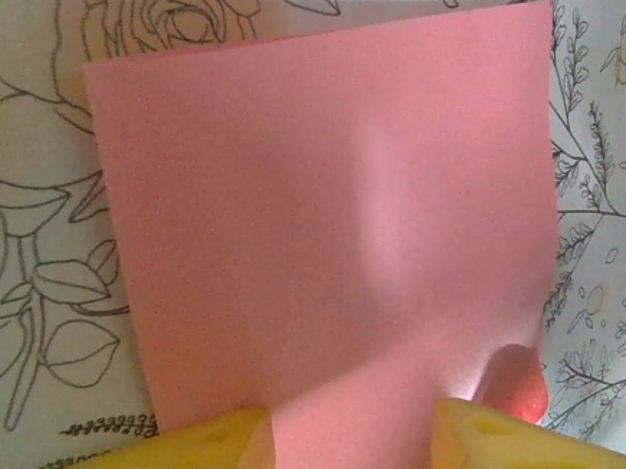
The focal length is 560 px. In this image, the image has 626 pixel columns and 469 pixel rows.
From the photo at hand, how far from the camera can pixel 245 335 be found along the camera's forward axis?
90 mm

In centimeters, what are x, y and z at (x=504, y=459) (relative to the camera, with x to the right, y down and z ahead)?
(2.4, 2.8, 6.9)

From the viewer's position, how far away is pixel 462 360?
0.412ft

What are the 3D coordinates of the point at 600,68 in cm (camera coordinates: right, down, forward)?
(7.0, -4.0, 13.2)

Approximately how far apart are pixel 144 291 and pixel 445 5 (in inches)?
2.75

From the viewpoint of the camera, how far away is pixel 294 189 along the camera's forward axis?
0.09m

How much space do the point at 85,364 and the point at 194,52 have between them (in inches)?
1.70

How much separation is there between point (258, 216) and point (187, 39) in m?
0.03

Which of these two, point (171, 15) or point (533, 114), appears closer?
point (171, 15)

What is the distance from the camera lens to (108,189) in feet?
0.23

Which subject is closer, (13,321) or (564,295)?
(13,321)

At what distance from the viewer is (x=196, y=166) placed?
0.255 feet

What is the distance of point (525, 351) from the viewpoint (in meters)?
0.14

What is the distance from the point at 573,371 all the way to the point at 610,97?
0.256 ft

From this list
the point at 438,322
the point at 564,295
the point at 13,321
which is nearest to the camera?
the point at 13,321

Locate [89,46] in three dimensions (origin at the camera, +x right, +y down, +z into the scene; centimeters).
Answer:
(-2.6, -2.2, 6.6)

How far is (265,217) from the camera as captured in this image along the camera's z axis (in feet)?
0.28

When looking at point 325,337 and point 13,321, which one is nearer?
point 13,321

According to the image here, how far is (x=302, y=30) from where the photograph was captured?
8.2 centimetres

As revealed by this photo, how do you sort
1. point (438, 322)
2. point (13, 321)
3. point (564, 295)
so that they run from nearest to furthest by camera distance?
point (13, 321)
point (438, 322)
point (564, 295)

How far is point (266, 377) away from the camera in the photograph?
94 mm

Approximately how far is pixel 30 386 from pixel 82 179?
0.088 ft
